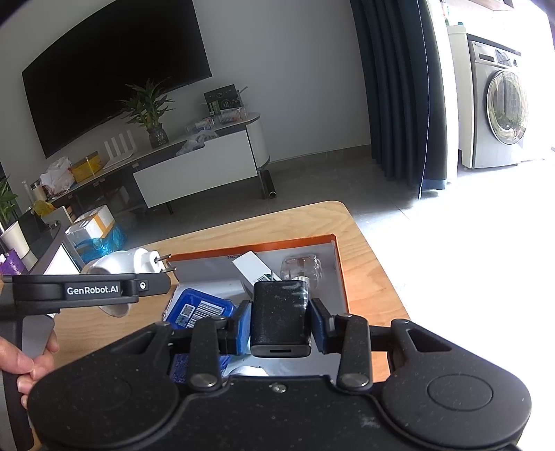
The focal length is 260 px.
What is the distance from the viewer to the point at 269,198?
135.8 cm

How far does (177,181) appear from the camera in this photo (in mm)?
1136

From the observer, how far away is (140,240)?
1.323 meters

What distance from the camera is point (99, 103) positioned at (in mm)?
1123

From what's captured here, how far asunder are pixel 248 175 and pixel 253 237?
833mm

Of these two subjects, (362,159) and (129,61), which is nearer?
(129,61)

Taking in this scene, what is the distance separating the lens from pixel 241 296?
1.000 ft

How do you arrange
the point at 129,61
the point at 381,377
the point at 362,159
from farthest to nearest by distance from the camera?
the point at 362,159 → the point at 129,61 → the point at 381,377

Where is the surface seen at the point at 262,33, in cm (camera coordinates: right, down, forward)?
(-9.6, -117.0, 108.8)

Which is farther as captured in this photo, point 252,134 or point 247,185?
point 247,185

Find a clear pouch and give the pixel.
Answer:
(301,267)

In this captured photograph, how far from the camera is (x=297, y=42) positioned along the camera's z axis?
3.700 feet

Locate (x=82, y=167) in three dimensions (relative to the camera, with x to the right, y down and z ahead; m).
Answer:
(-1.242, -0.480, 1.225)

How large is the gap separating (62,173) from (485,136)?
2.579 meters

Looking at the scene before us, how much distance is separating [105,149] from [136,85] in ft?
1.602

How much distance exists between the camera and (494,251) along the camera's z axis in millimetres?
723

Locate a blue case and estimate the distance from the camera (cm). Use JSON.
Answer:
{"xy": [197, 309], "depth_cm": 19.8}

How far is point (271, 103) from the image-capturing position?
4.435 feet

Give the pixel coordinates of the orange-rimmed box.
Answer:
[339, 275]

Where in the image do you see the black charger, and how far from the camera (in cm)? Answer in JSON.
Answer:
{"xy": [280, 316], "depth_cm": 11.9}

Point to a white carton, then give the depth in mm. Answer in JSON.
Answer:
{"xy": [254, 271], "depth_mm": 248}

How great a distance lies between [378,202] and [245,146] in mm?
652
